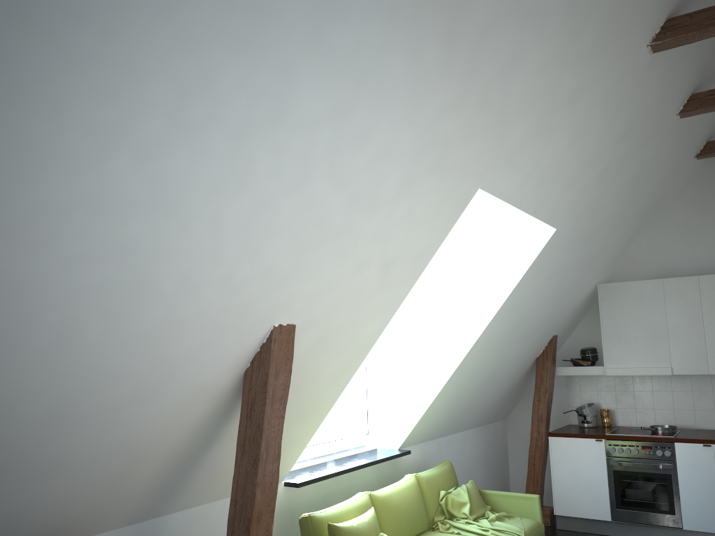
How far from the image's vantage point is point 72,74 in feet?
5.00

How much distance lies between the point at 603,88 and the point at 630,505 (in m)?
3.90

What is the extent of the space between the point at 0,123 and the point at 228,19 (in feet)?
2.14

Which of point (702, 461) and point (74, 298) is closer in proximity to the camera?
point (74, 298)

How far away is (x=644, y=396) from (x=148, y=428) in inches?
211

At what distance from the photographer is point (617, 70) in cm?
361

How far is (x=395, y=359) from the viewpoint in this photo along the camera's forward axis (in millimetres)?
5130

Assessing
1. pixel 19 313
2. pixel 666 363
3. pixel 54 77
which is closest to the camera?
pixel 54 77

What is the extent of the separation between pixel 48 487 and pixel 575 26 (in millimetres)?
3080

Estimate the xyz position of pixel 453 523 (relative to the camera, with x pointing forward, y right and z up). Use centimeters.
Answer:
(453, 70, -187)

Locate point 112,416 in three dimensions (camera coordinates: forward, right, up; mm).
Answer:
(2386, -943, -572)

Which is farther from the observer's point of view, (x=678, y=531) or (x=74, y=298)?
(x=678, y=531)

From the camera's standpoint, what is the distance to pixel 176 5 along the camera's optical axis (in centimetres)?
160

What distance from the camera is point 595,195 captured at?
15.2ft

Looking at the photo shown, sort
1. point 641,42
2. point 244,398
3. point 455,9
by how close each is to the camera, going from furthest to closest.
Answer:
point 641,42, point 244,398, point 455,9

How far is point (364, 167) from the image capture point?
253 centimetres

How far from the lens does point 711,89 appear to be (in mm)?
4659

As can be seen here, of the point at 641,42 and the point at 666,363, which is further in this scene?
the point at 666,363

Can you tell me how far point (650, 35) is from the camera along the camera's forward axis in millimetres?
3631

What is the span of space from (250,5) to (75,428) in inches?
63.7

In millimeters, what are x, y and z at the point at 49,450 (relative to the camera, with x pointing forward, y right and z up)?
(2260, -1125, -666)

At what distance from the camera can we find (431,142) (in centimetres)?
275

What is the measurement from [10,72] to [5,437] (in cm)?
127
